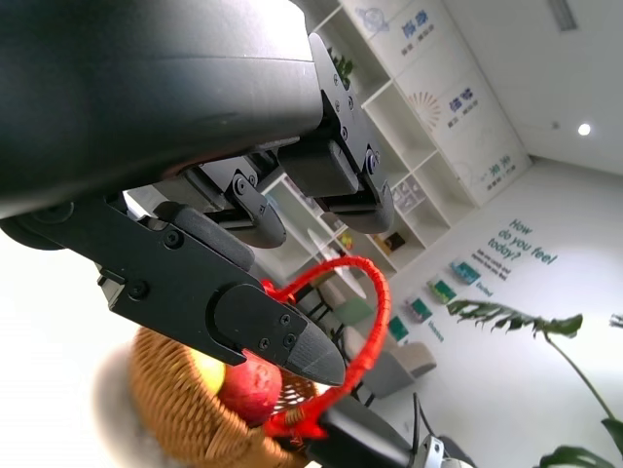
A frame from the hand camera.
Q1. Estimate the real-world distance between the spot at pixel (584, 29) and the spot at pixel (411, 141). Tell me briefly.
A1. ~1.71 metres

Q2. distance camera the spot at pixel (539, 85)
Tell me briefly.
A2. Approximately 3.03 metres.

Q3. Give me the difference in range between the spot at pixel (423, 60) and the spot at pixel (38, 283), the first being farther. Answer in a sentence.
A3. It's 3.07 metres farther away.

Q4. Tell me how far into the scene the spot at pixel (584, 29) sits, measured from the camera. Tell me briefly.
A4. Roughly 2.35 metres.

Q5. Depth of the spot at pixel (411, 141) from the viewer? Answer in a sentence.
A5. The camera is 3.87 metres from the spot at pixel (411, 141).

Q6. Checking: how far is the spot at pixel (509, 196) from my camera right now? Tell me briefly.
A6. Somewhere near 3.83 metres.

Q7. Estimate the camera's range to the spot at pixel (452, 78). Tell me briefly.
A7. Estimated at 3.51 metres.

